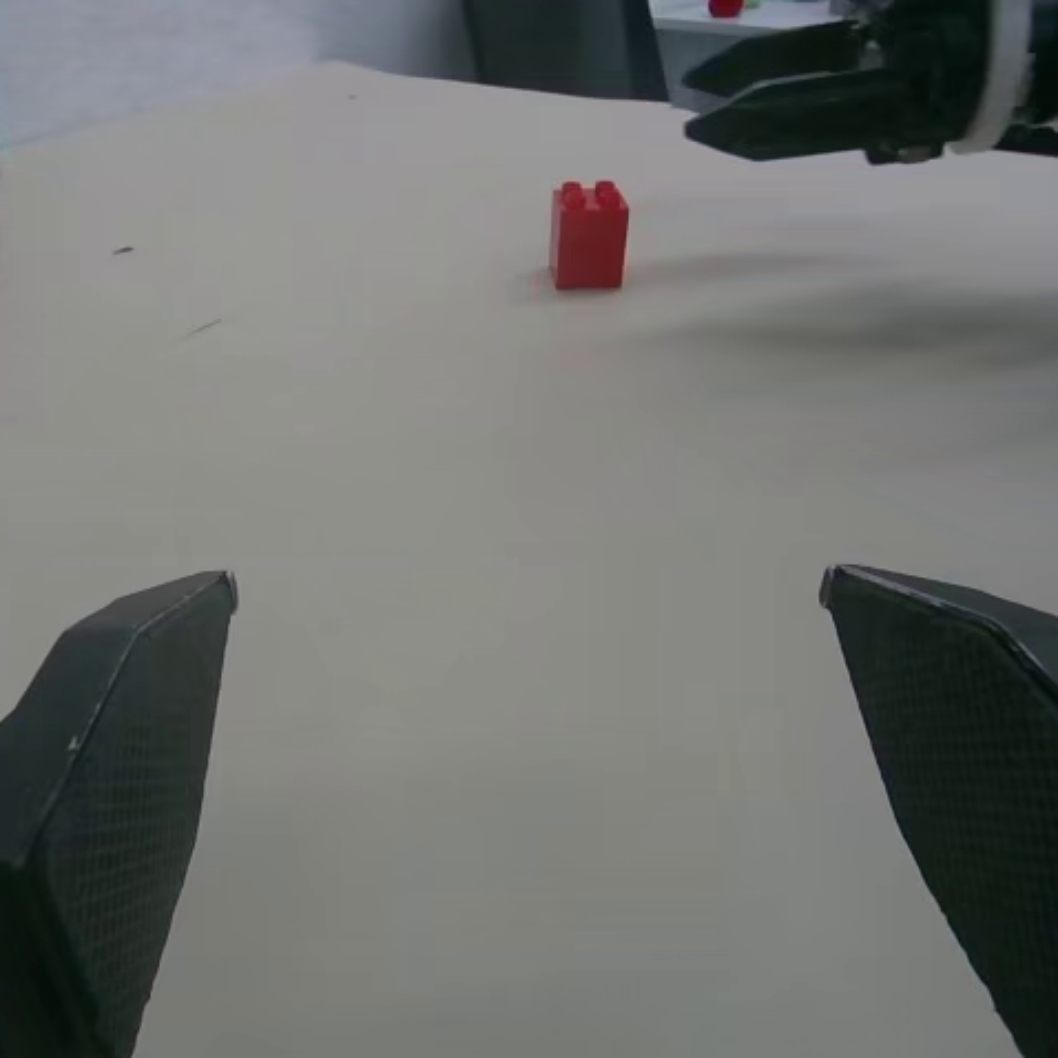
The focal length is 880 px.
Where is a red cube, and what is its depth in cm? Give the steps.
Position in the image: (589, 220)
Edge pixels: (588, 191), (588, 288)
Size in the image = 288 − 191 = 97 px
Real size ≈ 4.2 cm
Distance from the camera = focal length × real size ÷ size in the image = 880 × 4.2 ÷ 97 = 38.1 cm
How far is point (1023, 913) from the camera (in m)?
0.07
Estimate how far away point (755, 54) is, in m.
0.37
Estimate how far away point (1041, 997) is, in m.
0.07
